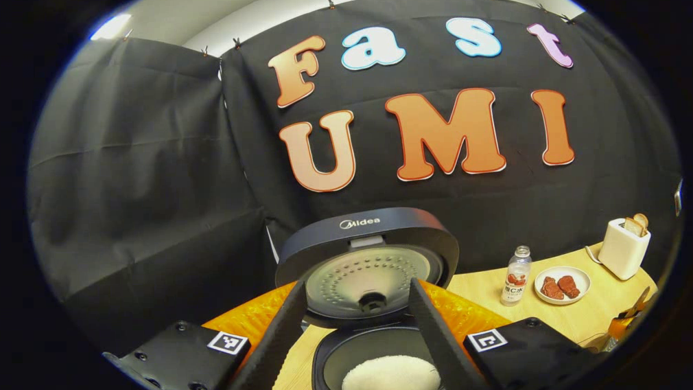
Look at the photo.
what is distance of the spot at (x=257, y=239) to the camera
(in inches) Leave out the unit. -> 36.9
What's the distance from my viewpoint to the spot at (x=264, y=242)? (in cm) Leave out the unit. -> 97.7
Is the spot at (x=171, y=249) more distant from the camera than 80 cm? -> No
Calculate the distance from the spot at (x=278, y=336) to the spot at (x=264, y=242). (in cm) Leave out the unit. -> 98.1
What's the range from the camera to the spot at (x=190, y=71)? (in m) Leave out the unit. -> 0.672
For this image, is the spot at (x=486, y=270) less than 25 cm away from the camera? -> No
